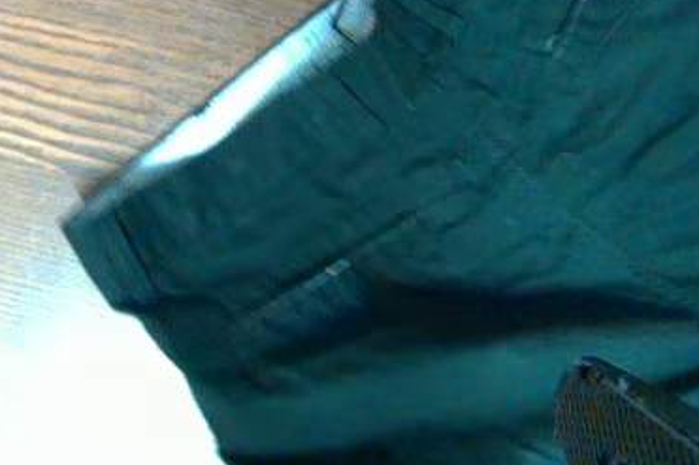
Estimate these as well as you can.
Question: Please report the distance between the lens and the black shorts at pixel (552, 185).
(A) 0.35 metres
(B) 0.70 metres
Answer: (A)

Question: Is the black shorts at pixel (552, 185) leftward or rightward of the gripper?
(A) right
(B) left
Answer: (A)

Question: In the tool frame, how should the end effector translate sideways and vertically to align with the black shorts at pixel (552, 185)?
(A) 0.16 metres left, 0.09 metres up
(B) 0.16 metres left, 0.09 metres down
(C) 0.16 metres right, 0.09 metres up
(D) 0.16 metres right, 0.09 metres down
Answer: (D)

